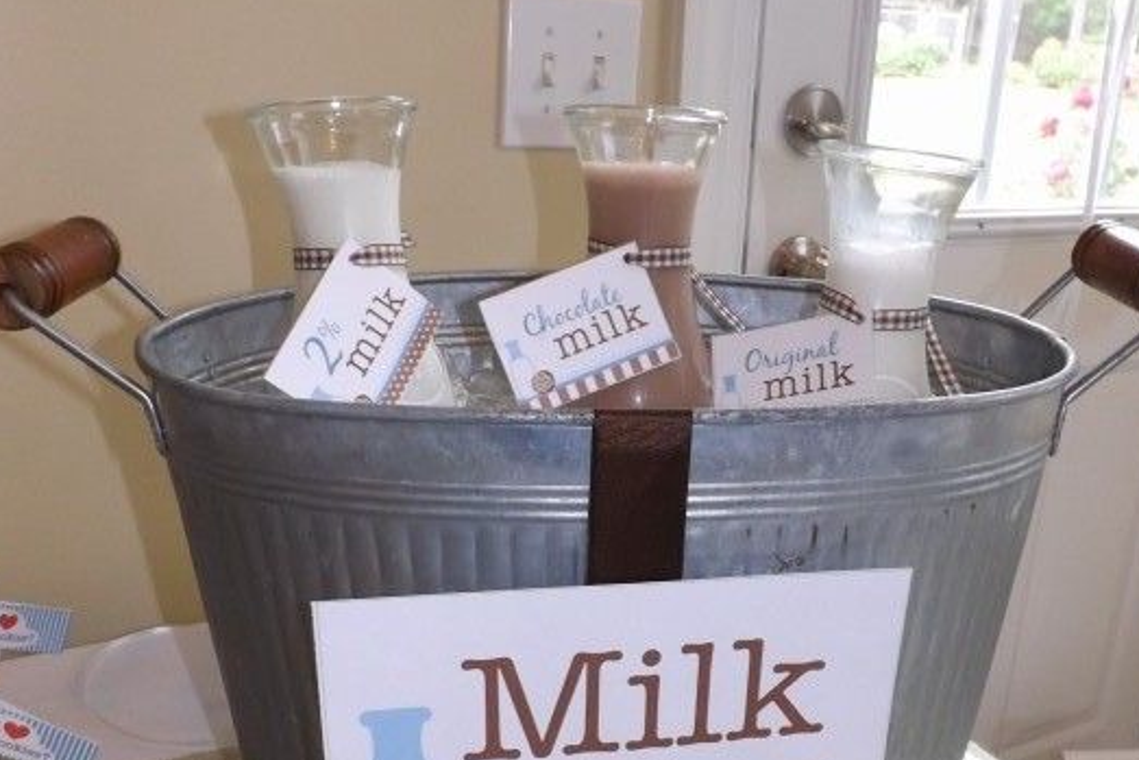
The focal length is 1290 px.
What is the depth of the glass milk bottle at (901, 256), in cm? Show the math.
Opposite edges: (900, 149), (878, 399)
Actual span ≈ 11.4 cm
Span in pixels = √((900 − 878)² + (399 − 149)²) = 251 px
Depth = focal length × actual span ÷ span in pixels = 1290 × 11.4 ÷ 251 = 58.6 cm
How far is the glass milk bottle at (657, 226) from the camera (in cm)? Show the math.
Opposite edges: (645, 106), (645, 410)
Actual span ≈ 13.9 cm
Span in pixels = 410 − 106 = 304 px
Depth = focal length × actual span ÷ span in pixels = 1290 × 13.9 ÷ 304 = 59.0 cm
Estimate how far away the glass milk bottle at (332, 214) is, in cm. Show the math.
Opposite edges: (359, 99), (406, 404)
Actual span ≈ 13.9 cm
Span in pixels = √((406 − 359)² + (404 − 99)²) = 309 px
Depth = focal length × actual span ÷ span in pixels = 1290 × 13.9 ÷ 309 = 58.0 cm
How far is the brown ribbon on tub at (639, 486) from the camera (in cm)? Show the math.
Opposite edges: (643, 411), (635, 584)
Actual span ≈ 5.9 cm
Span in pixels = √((643 − 635)² + (584 − 411)²) = 173 px
Depth = focal length × actual span ÷ span in pixels = 1290 × 5.9 ÷ 173 = 44.0 cm
